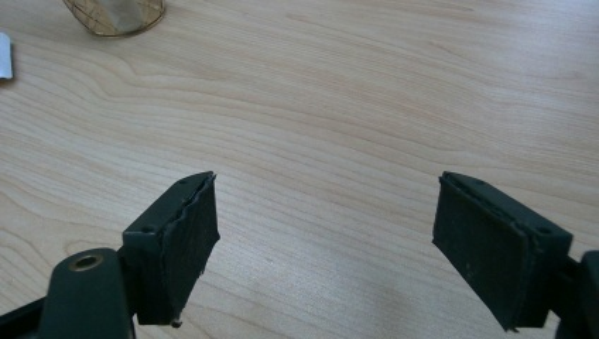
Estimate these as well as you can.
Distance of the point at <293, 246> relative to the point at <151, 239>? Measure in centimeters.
9.0 cm

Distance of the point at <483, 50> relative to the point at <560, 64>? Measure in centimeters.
4.9 cm

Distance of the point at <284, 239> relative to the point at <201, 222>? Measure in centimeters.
6.8 cm

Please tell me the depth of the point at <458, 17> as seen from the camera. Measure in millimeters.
245 mm

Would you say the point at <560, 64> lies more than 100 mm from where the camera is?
yes

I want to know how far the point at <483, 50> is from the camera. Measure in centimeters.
22.1 cm

